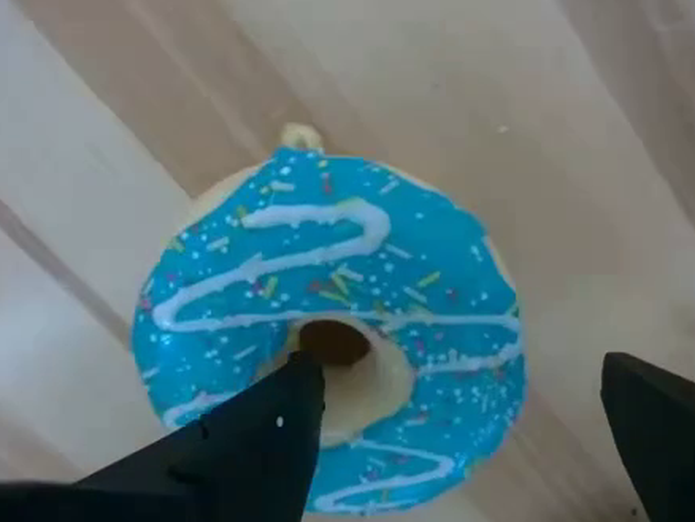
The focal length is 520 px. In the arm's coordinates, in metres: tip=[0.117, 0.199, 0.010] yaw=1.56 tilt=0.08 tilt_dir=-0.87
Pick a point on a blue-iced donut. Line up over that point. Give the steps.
Blue-iced donut: pixel (330, 238)
Going straight down, the gripper lands at: (467, 369)
Offset right in the picture ≈ -0.024 m
Offset up in the picture ≈ 0.033 m
Picture right, in the arm's axes = (cos(yaw), sin(yaw)) = (cos(1.56), sin(1.56)) = (0.011, 1.000)
Picture up, in the arm's axes = (-sin(yaw), cos(yaw)) = (-1.000, 0.011)
Move = offset right × picture right + offset up × picture up = -0.024 × (0.011, 1.000) + 0.033 × (-1.000, 0.011) = (-0.033, -0.024) m
Target = tip + move = (0.117, 0.199) + (-0.033, -0.024) = (0.084, 0.175) m
Length of the move = √((-0.033)² + (-0.024)²) = 0.041 m
Lined up to begin with (within 0.02 m)? 0.041 ≥ 0.02, so no
